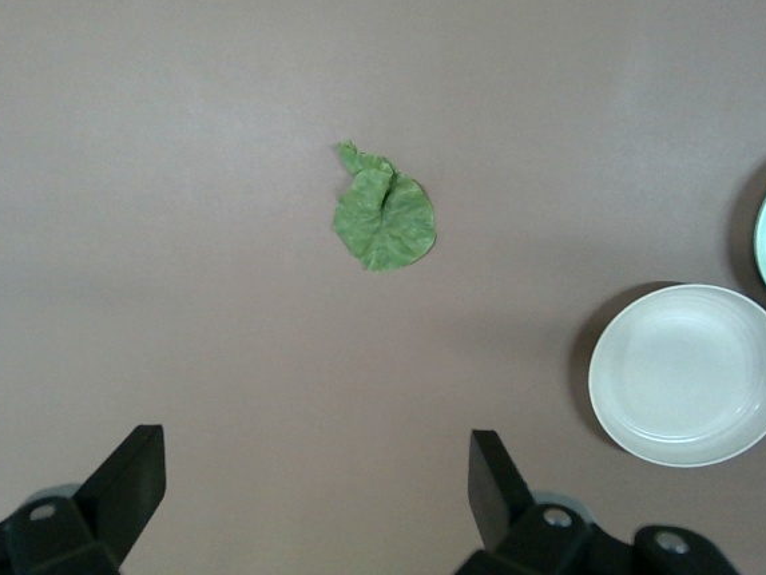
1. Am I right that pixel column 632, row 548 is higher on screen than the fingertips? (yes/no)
No.
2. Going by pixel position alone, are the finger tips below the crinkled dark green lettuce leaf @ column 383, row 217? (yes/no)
Yes.
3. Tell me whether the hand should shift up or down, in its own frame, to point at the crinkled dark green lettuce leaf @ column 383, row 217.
Up.
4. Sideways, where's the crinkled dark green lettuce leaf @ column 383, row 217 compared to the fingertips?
Right by 4 centimeters.
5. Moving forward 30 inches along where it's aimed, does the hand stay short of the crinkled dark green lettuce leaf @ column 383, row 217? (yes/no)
No.
